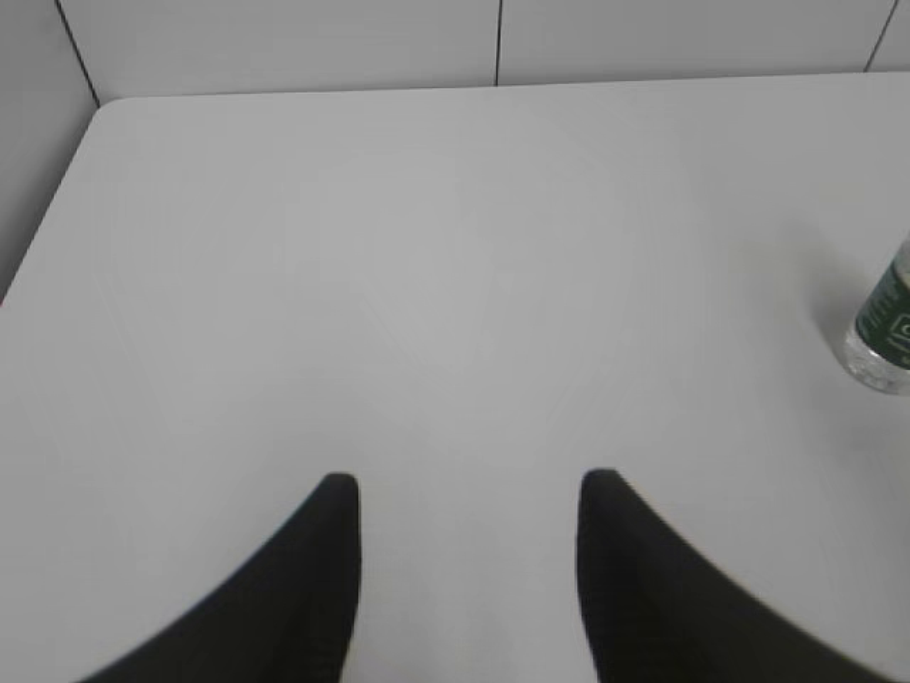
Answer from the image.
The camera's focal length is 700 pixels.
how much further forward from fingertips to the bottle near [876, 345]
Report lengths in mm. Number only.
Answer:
282
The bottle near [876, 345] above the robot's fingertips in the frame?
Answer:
yes
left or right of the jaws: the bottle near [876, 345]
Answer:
right
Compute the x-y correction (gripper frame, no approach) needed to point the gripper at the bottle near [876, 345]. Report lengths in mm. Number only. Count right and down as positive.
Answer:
242, 87
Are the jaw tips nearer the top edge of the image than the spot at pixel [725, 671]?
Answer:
yes
